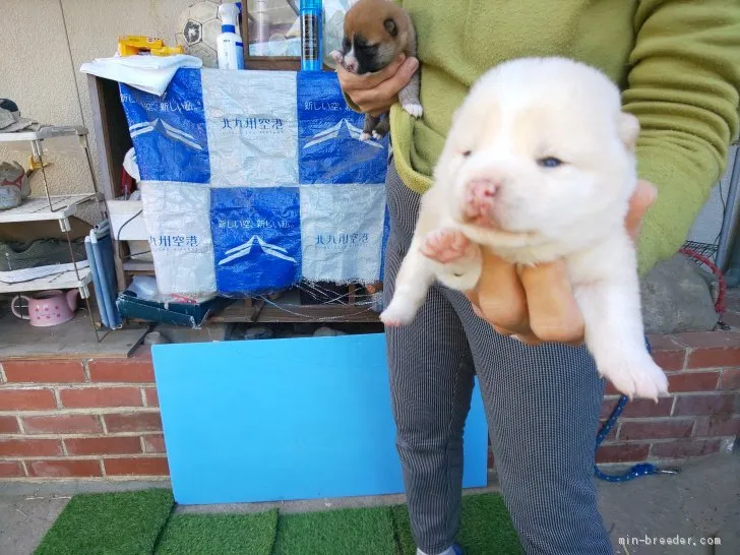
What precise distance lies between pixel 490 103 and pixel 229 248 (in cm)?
169

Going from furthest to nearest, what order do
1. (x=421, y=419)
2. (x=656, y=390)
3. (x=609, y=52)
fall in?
(x=421, y=419) → (x=609, y=52) → (x=656, y=390)

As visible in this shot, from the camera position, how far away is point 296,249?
223 cm

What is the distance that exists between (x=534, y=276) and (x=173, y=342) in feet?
6.49

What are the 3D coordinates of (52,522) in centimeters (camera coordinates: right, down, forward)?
(-130, 101, 205)

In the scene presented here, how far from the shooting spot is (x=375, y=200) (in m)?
2.21

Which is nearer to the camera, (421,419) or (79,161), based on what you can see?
(421,419)

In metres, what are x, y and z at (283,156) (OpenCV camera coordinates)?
(-0.37, -0.51, 2.12)

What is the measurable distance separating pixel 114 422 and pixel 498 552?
1656 millimetres

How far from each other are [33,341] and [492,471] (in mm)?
2116

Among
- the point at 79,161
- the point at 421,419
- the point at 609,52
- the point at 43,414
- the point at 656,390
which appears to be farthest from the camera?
the point at 79,161

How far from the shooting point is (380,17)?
1.62 meters

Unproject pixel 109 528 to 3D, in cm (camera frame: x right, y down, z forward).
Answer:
(-105, 101, 201)

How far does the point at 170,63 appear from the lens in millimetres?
1923

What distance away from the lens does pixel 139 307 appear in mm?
2205

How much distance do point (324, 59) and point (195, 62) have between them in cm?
54

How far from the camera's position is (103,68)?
1.92 metres

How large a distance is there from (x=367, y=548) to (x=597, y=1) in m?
1.90

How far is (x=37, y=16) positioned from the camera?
2408 millimetres

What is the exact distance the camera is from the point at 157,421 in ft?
7.05

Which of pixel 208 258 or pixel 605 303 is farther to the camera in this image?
pixel 208 258

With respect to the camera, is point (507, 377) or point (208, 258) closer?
point (507, 377)

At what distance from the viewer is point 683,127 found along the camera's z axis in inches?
32.4
